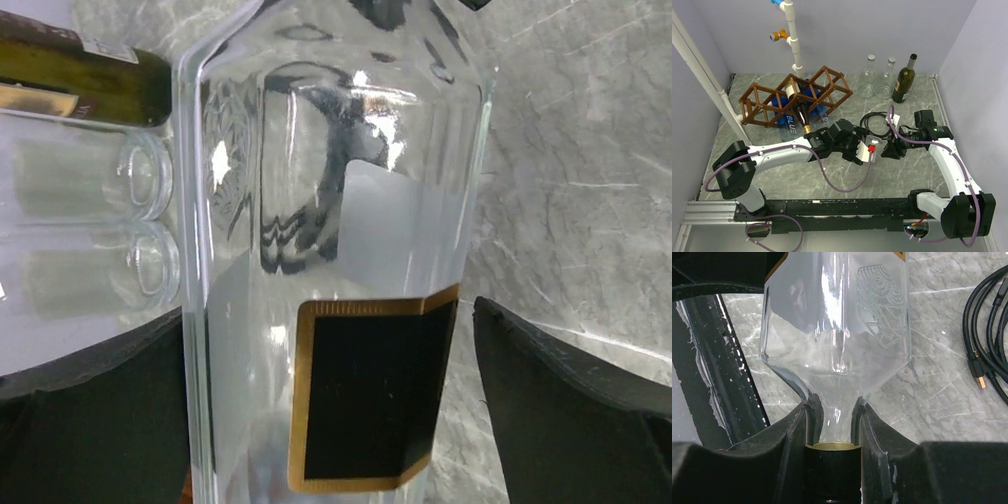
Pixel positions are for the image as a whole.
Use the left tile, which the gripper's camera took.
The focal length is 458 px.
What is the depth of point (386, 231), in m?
0.090
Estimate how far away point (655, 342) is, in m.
0.214
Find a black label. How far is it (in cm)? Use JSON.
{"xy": [369, 393], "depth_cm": 10.0}
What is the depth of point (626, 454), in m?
0.064
